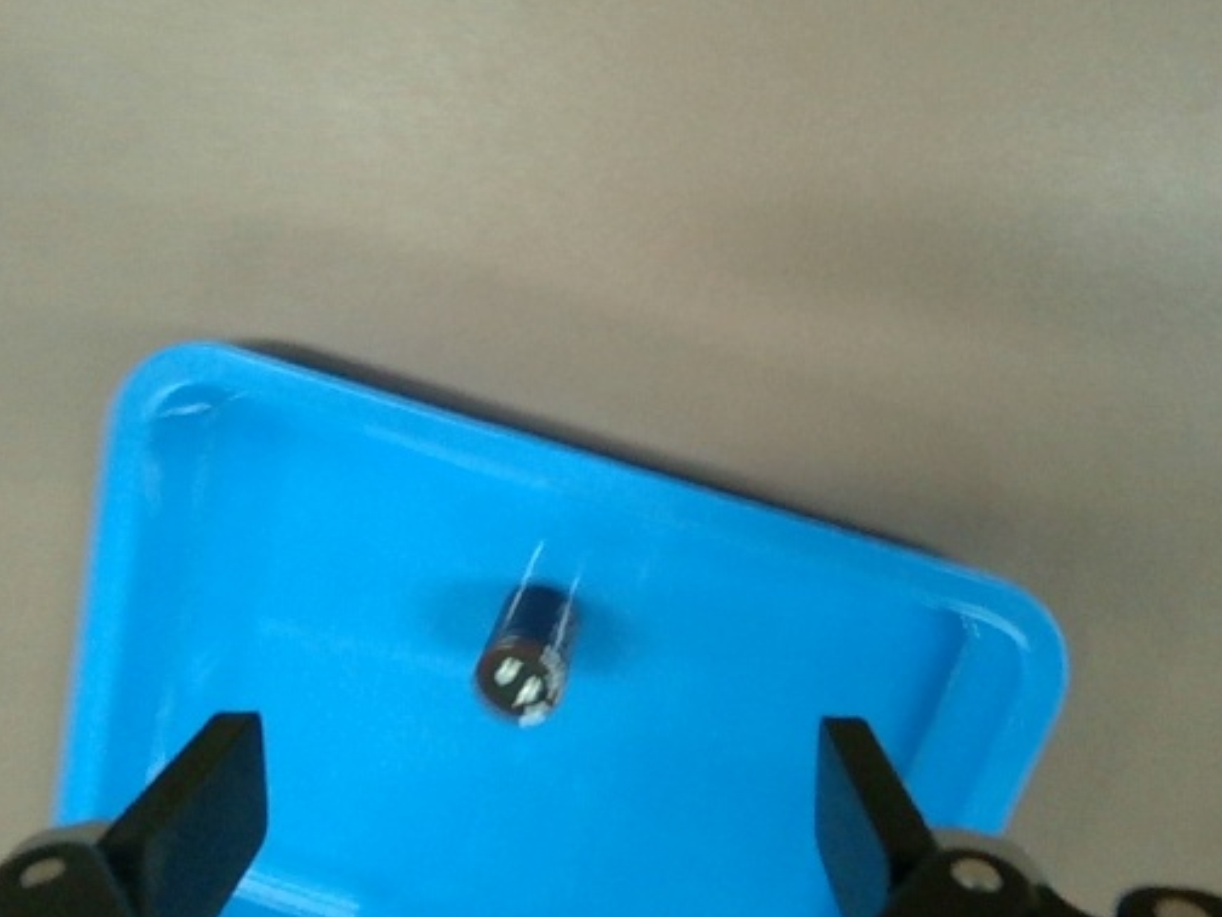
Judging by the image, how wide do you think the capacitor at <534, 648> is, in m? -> About 0.027 metres across.
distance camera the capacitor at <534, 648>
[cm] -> It's about 30.3 centimetres away.
